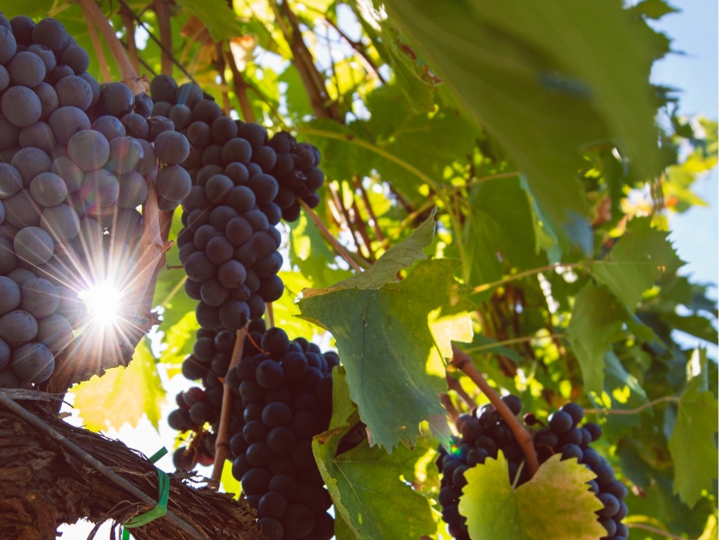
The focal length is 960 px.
What's the range from the camera to the purple grape cluster @ column 31, row 182 in cm?
Answer:
approx. 41.4 cm
What's the distance between the green plastic vine tie @ column 144, row 515 and the purple grape cluster @ column 31, row 182 in cm?
Answer:
approx. 15.1 cm
